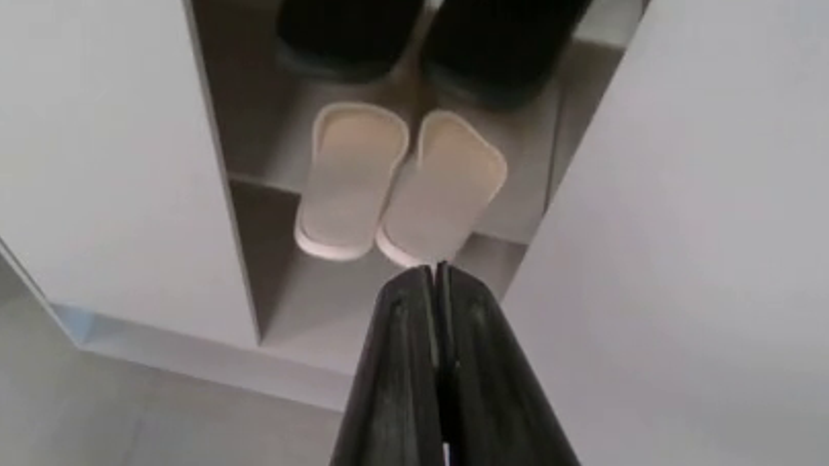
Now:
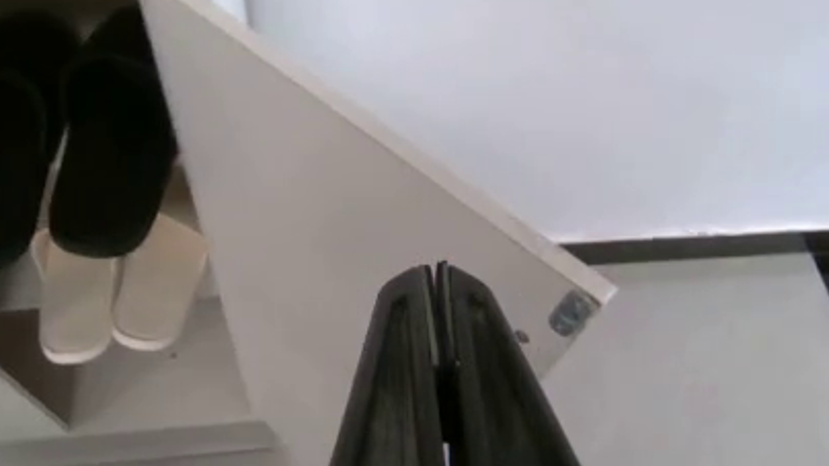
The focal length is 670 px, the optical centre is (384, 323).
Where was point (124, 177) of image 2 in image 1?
[507, 31]
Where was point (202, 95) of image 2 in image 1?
out of view
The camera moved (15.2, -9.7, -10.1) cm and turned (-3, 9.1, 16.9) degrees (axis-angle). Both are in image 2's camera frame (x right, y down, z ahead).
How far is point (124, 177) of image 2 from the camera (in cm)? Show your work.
Match in image 1: (507, 31)
Lens distortion: small
Corrected for the turn = (507, 31) rotated by (3, -9.1, -16.9) degrees = (306, -18)
Shift in y = -18 − 177 = -195 px
Pixels from centre = -18 − 323 = -341 px
Depth = (focal length × move down − pixels from centre × move ahead) ÷ shift = (670 × (-9.7) − (-341) × (-10.1)) ÷ (-195) = (-6499 − 3444.1) ÷ (-195) = -9943.1 ÷ (-195) = 51.0 cm
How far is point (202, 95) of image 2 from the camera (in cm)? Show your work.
Match in image 1: out of view, so can't triangulate
Depth ≈ 36.9 cm
